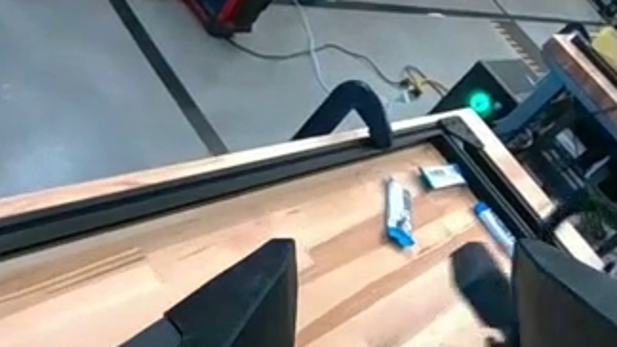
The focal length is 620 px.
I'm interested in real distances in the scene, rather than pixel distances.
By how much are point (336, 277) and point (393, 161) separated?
8.77 inches

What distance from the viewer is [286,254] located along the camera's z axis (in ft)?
0.324

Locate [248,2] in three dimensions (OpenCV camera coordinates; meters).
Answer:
(-0.212, -0.616, 2.241)

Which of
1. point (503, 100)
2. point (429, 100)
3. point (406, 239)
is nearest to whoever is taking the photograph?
point (406, 239)

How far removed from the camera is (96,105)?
1.784 meters

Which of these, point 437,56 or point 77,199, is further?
point 437,56

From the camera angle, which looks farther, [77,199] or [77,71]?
[77,71]

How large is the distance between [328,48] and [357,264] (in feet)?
7.697

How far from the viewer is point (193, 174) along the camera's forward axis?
0.516 m

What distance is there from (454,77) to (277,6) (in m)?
1.201

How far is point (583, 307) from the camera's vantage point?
7.7 cm

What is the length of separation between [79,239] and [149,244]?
5.0cm

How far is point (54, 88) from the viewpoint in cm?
174.1

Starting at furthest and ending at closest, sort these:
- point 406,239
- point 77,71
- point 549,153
point 549,153, point 77,71, point 406,239

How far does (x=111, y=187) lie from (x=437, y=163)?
44.9 centimetres

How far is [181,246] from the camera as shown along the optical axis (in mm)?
479

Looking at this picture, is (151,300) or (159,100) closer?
(151,300)

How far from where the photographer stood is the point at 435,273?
2.080 ft

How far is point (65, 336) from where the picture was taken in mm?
388

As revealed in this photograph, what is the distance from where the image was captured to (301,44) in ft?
8.871

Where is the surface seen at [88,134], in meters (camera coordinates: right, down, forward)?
(-0.584, -0.105, 1.696)

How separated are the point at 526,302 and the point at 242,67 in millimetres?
2287

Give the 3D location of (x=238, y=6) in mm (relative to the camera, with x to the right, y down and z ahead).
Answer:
(-245, -599, 2229)
